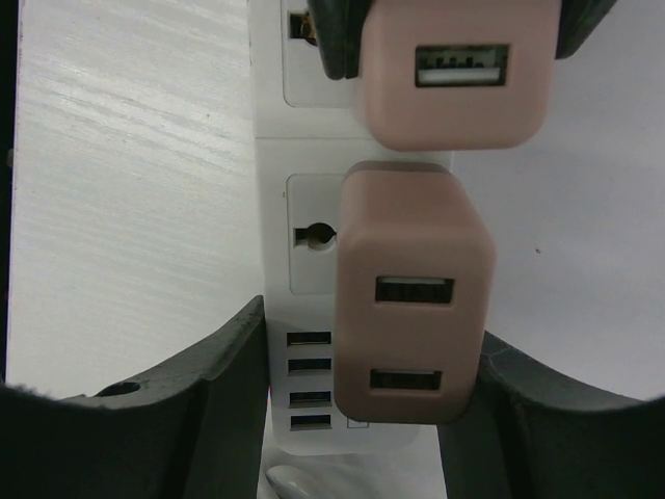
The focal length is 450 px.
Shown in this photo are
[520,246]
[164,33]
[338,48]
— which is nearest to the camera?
[338,48]

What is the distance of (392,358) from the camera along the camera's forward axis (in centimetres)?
8.6

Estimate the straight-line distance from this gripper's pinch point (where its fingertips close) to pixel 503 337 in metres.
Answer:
0.064

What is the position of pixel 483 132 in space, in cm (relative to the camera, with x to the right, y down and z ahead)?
(2.2, -1.7, 6.5)

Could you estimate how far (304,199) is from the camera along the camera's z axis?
0.111m

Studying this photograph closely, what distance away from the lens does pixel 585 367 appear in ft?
0.570

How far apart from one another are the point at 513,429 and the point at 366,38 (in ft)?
0.195

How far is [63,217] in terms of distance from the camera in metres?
0.150

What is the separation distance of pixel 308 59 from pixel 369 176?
2.9 cm

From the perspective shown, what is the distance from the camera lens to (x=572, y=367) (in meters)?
0.174

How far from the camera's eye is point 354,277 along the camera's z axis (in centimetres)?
7.9

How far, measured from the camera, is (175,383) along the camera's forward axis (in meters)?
0.077

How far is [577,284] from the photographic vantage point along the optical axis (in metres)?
0.159

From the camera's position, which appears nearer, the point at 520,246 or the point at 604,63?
the point at 604,63

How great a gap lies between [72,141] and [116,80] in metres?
0.024

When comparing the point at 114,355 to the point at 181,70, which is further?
the point at 114,355

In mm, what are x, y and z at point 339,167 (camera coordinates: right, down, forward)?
(2, -20, 108)

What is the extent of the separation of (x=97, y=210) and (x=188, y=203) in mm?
30

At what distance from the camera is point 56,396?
18.3 cm

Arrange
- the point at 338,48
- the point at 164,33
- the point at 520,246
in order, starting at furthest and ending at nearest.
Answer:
the point at 520,246, the point at 164,33, the point at 338,48

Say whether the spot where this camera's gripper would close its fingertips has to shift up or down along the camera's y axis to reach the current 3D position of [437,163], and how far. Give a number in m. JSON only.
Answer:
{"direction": "up", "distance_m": 0.038}

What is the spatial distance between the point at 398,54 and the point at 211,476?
0.247 ft

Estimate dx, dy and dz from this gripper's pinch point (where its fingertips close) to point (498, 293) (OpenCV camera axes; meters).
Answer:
(0.054, -0.001, 0.011)

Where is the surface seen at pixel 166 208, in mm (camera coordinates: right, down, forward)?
(-53, -13, 148)

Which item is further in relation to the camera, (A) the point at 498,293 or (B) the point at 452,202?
(A) the point at 498,293

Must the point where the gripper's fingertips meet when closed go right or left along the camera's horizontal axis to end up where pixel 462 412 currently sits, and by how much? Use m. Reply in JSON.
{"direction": "right", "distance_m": 0.020}

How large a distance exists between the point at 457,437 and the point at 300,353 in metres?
0.050
